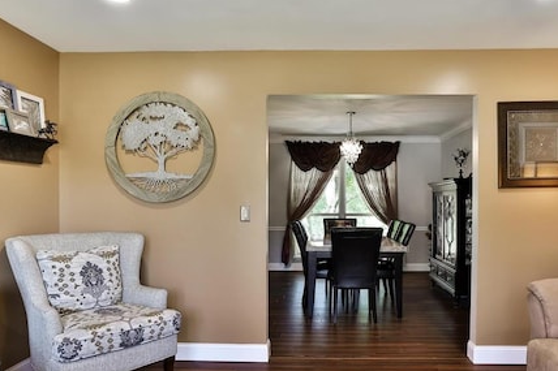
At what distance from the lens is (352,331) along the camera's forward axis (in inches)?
139

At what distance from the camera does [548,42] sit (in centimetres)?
267

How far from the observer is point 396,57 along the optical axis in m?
2.96

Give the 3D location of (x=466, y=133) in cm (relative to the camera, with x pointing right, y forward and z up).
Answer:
(267, 539, 74)

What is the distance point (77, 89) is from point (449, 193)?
13.6 feet

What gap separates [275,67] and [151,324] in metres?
1.99

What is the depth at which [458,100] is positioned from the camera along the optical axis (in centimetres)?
409

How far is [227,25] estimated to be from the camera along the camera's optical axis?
2.67 m

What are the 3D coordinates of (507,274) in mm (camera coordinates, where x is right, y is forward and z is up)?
(1727, 2771, -667)

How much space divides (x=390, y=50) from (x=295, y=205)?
13.5ft

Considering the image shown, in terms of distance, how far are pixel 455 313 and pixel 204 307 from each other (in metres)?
2.67

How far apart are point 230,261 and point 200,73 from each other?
145cm

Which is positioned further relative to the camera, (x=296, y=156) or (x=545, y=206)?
(x=296, y=156)

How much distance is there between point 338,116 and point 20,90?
11.1ft

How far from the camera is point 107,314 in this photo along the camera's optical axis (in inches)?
98.0

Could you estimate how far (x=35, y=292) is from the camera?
2404mm

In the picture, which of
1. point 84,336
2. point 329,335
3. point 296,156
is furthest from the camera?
point 296,156

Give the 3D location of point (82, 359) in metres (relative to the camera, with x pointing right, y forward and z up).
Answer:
(-1.05, 2.22, -0.95)

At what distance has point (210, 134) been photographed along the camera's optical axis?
308cm

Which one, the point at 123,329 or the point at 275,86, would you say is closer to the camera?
the point at 123,329

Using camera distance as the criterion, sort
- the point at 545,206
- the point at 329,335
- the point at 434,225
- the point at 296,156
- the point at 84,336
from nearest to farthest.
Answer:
the point at 84,336 → the point at 545,206 → the point at 329,335 → the point at 434,225 → the point at 296,156

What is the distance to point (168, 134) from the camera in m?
3.12

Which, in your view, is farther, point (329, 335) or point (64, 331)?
point (329, 335)
